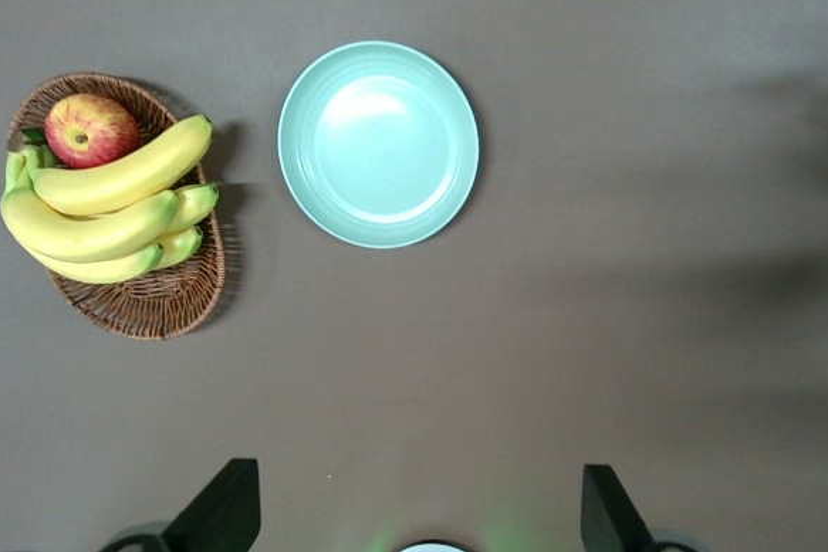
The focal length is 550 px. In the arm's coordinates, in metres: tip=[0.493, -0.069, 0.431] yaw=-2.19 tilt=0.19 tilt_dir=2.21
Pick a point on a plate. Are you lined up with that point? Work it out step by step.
Plate: at (378, 144)
Spot straight below the gripper: (470, 234)
Offset right in the picture ≈ -0.091 m
Offset up in the picture ≈ 0.095 m
Picture right, in the arm's axes = (cos(yaw), sin(yaw)) = (cos(-2.19), sin(-2.19)) = (-0.580, -0.814)
Picture up, in the arm's axes = (-sin(yaw), cos(yaw)) = (0.814, -0.580)
Move = offset right × picture right + offset up × picture up = -0.091 × (-0.580, -0.814) + 0.095 × (0.814, -0.580) = (0.130, 0.019) m
Target = tip + move = (0.493, -0.069) + (0.130, 0.019) = (0.623, -0.050) m
Length of the move = √(0.130² + 0.019²) = 0.131 m
Lined up (within 0.02 m)? 0.131 ≥ 0.02, so no
